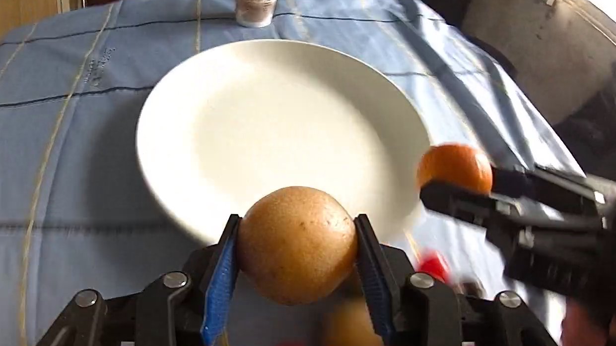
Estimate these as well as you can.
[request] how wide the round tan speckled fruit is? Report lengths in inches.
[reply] 1.6 inches
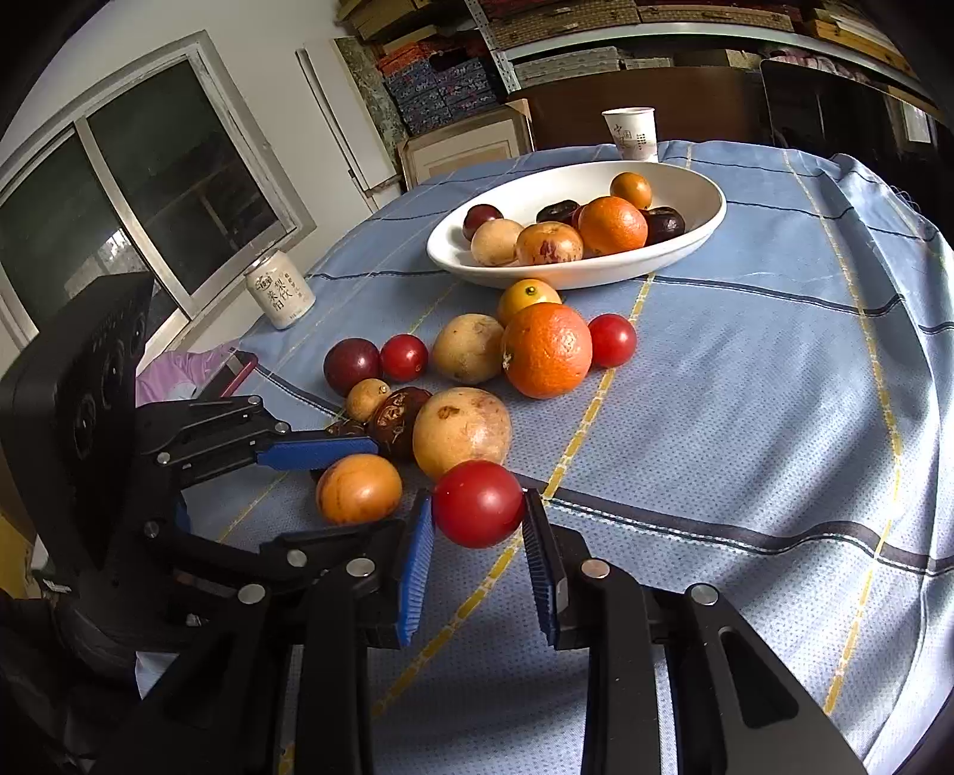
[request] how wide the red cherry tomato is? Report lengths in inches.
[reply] 1.1 inches
